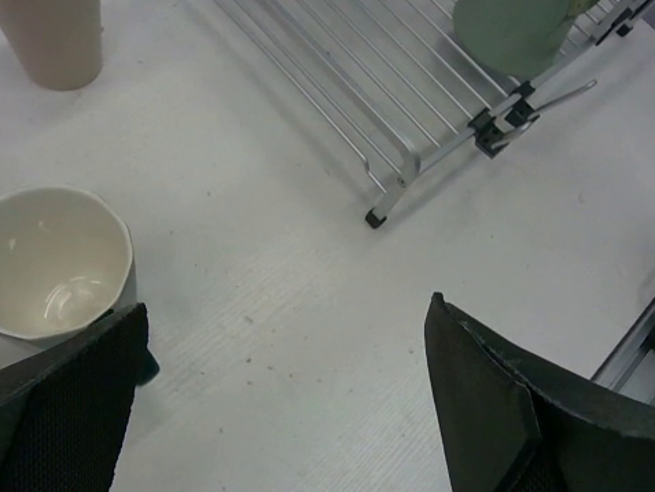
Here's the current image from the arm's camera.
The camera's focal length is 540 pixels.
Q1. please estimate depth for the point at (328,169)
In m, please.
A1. Close to 0.456 meters.

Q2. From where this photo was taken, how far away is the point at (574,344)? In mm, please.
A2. It's about 450 millimeters away.

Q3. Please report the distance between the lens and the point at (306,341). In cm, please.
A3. The depth is 39.5 centimeters.

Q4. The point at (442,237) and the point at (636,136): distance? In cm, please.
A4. Looks like 27.2 centimeters.

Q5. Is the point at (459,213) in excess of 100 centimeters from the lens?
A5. No

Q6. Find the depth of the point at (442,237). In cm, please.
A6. 45.9 centimeters or so.

